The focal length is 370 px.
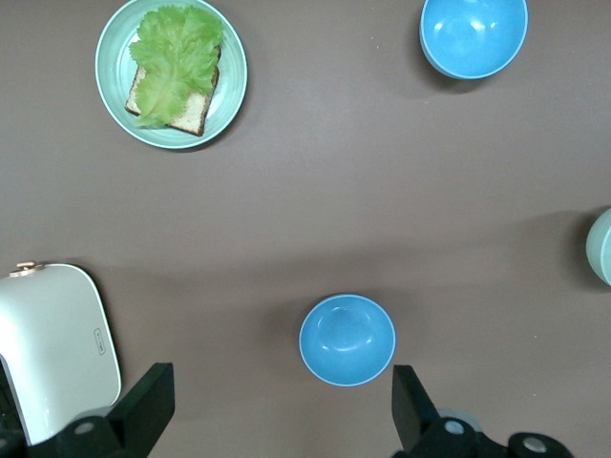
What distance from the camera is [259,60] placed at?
1.649ft

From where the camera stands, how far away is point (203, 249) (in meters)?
0.541

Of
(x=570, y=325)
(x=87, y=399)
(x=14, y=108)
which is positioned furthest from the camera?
(x=570, y=325)

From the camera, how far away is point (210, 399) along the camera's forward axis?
22.75 inches

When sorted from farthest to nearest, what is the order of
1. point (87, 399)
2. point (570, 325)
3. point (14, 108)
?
point (570, 325) → point (14, 108) → point (87, 399)

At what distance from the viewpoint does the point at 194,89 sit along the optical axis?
48.8 centimetres

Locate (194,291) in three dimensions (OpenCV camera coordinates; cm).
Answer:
(-17.0, 8.7, 55.0)

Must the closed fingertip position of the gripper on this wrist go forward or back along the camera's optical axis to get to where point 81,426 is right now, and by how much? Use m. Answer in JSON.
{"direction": "back", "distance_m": 0.061}

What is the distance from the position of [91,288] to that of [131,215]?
0.393 feet

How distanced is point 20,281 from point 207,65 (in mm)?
358

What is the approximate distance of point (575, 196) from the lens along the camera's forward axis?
537mm

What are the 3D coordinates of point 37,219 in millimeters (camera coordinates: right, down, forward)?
(-392, -19, 530)

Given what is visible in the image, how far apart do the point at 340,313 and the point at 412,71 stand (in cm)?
36.1

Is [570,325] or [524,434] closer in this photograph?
[524,434]

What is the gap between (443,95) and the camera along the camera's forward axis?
0.513 meters

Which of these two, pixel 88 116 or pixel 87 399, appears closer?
pixel 87 399

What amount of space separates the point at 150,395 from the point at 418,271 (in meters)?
0.476

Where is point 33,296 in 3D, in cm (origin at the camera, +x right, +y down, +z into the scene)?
(-32.6, 7.5, 43.5)

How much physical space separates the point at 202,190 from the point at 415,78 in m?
0.336

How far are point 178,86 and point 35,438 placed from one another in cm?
44.6

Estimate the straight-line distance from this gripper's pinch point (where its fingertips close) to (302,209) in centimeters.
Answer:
38.2

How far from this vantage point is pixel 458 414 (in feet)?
1.804

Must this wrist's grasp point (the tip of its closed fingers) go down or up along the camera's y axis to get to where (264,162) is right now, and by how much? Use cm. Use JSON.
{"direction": "up", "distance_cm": 16.2}

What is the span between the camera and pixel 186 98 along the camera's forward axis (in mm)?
491

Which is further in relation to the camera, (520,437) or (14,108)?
(14,108)

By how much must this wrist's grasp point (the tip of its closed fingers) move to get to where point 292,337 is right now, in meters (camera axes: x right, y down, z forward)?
(-0.014, 0.097, 0.400)

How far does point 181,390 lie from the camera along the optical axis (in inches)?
22.63
